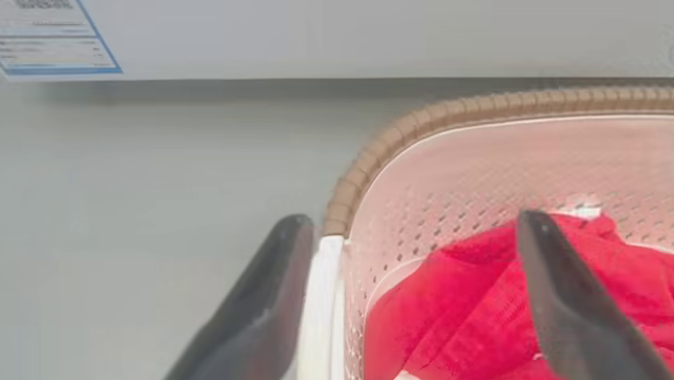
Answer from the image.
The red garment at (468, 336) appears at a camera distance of 10.3 inches.
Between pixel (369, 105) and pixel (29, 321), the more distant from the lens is pixel (369, 105).
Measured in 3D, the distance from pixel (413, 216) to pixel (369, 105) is 5.4 inches.
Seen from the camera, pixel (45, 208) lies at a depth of 13.5 inches.
